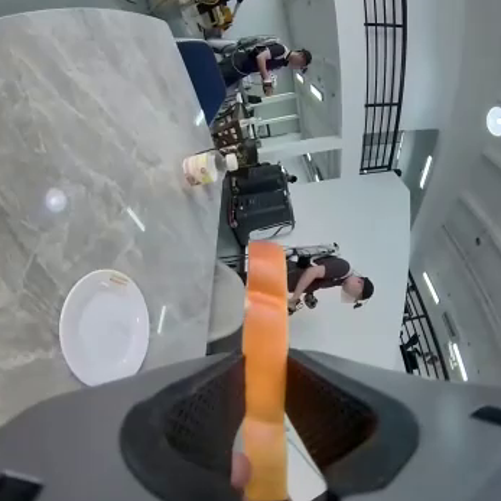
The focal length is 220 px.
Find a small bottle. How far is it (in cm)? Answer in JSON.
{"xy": [207, 166], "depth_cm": 50.4}
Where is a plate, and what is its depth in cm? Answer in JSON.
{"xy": [104, 328], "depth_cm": 23.8}
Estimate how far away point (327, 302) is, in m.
3.01
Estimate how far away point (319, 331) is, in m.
2.82
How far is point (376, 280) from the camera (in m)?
3.09
